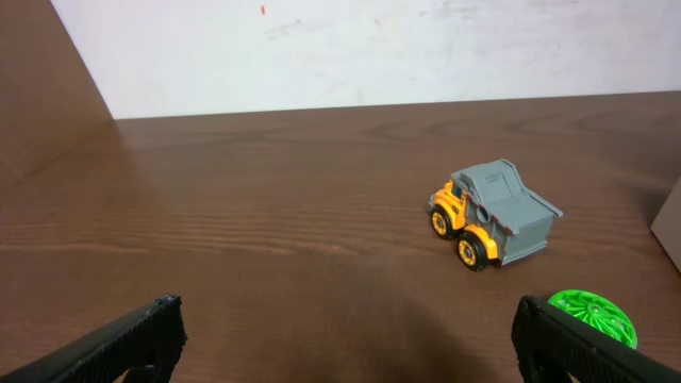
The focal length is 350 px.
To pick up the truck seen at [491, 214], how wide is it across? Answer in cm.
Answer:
Around 8.9 centimeters across.
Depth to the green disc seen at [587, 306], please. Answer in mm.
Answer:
I'd estimate 233 millimeters.
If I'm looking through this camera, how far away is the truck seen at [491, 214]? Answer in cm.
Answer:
That's 26.6 centimeters.
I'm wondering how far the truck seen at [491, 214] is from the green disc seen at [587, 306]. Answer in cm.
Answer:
Straight line: 8.7 centimeters.
